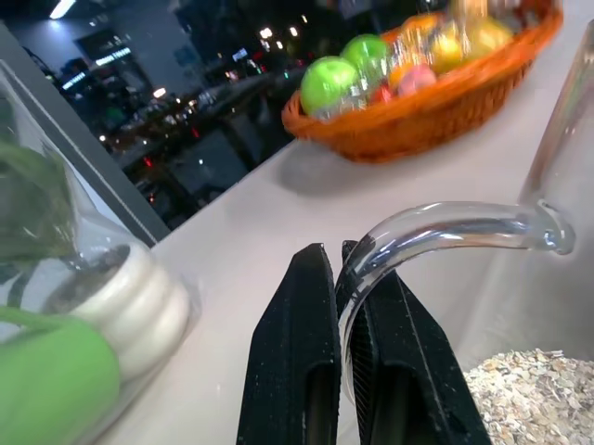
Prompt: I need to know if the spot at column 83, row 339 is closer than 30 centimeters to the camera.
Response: Yep

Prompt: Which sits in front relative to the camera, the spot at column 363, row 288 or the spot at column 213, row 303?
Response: The spot at column 363, row 288

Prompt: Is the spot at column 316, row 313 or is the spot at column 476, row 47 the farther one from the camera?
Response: The spot at column 476, row 47

